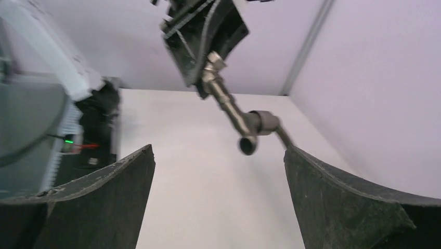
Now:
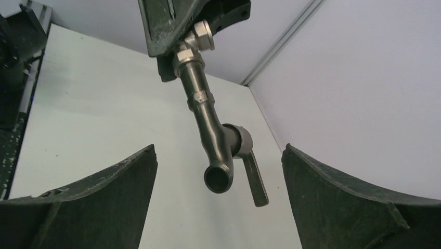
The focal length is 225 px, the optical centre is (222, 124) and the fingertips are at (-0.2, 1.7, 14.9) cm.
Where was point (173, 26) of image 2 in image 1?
[195, 63]
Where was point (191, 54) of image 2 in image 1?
[211, 75]
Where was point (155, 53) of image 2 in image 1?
[189, 83]
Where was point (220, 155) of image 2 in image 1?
[246, 129]
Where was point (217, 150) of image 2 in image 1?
[242, 126]
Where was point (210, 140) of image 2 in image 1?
[237, 122]
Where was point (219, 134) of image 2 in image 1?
[243, 117]
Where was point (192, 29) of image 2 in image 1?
[207, 60]
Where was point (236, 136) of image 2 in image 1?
[257, 117]
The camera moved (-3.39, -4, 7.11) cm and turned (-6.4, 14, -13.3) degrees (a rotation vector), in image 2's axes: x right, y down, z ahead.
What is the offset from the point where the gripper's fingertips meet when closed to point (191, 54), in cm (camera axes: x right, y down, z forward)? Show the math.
In image 1: (211, 75)
Lens distortion: small
Without the rotation = (211, 75) rotated by (6.4, -14, 13.3) degrees = (169, 38)
Shift in x = 169 − 191 = -22 px
Pixels from centre = 169 − 222 = -53 px
Depth = (focal length × move right − pixels from centre × move ahead) ÷ shift = (225 × (-3.39) − (-53) × 7.11) ÷ (-22) = (-762.75 − (-376.83)) ÷ (-22) = -385.92 ÷ (-22) = 17.5 cm
Right of the camera = (x − centre x) × depth ÷ focal length = (191 − 222) × 17.5 ÷ 225 = -2.4 cm
Down from the camera = (y − centre y) × depth ÷ focal length = (54 − 124) × 17.5 ÷ 225 = -5.4 cm
From the fingertips = (right, down, depth) − fingertips = (-2.4, -5.4, 17.5) − (-0.2, 1.7, 14.9) = (-2.2, -7.1, 2.6) cm
Is that point where the fingertips would close? no
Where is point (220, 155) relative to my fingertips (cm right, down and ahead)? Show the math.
In image 1: (246, 129)
Lens distortion: small
Without the rotation = (246, 129) rotated by (6.4, -14, 13.3) degrees = (192, 103)
Shift in y = 103 − 155 = -52 px
Pixels from centre = 103 − 124 = -21 px
Depth = (focal length × move down − pixels from centre × move ahead) ÷ shift = (225 × (-4) − (-21) × 7.11) ÷ (-52) = (-900 − (-149.31)) ÷ (-52) = -750.69 ÷ (-52) = 14.4 cm
Right of the camera = (x − centre x) × depth ÷ focal length = (220 − 222) × 14.4 ÷ 225 = -0.1 cm
Down from the camera = (y − centre y) × depth ÷ focal length = (155 − 124) × 14.4 ÷ 225 = 2.0 cm
From the fingertips = (right, down, depth) − fingertips = (-0.1, 2.0, 14.4) − (-0.2, 1.7, 14.9) = (0.1, 0.3, -0.5) cm
Is that point where the fingertips would close? yes
